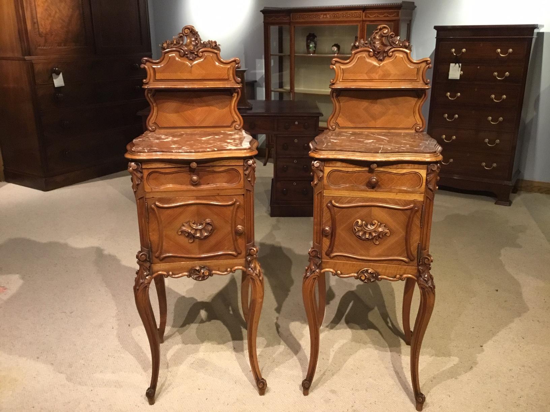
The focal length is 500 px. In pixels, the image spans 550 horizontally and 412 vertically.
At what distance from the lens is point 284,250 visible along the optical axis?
352 cm

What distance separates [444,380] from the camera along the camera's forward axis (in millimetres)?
2205

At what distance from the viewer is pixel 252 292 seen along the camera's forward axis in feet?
6.79

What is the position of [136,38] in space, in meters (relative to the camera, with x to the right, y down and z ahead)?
(-1.57, -1.90, 5.62)

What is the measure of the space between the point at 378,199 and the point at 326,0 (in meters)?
4.14

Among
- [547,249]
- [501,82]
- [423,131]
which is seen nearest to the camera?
[423,131]

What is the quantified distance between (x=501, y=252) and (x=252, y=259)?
2.21 meters

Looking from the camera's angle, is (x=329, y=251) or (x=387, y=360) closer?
(x=329, y=251)

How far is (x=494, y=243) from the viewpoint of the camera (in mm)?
3602

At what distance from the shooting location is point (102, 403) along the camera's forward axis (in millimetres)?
2084

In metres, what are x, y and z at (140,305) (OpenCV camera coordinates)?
(-0.54, 0.40, 2.00)

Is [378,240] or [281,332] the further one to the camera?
[281,332]

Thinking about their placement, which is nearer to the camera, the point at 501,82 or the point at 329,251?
the point at 329,251

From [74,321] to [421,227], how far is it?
1.89 m

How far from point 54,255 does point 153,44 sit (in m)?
4.01

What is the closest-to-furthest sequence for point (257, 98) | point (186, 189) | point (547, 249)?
point (186, 189)
point (547, 249)
point (257, 98)

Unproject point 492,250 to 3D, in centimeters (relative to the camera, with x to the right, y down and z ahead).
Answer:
(153, 31, 349)

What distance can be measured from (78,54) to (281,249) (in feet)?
10.2

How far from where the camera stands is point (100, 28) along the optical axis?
5184 millimetres

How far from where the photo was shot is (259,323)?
2.68 metres

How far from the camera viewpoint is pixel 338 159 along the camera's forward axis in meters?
1.83

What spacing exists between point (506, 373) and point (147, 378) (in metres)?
1.61

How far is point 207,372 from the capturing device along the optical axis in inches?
89.5
